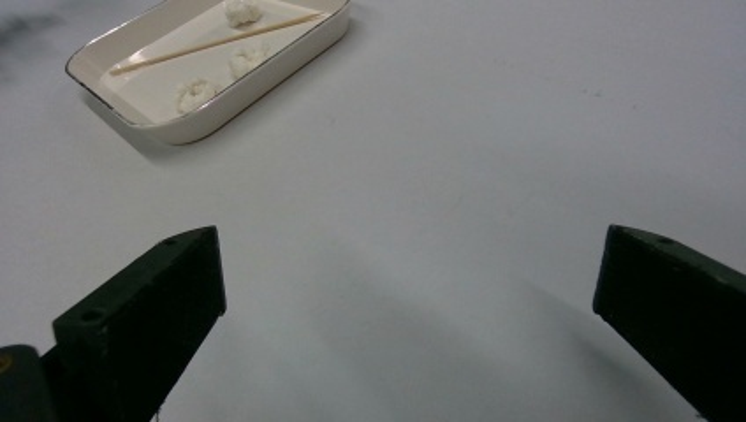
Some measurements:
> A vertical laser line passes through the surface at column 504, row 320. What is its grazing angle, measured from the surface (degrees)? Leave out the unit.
90
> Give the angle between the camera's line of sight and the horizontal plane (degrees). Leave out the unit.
50
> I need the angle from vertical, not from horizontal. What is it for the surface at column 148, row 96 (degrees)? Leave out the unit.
89
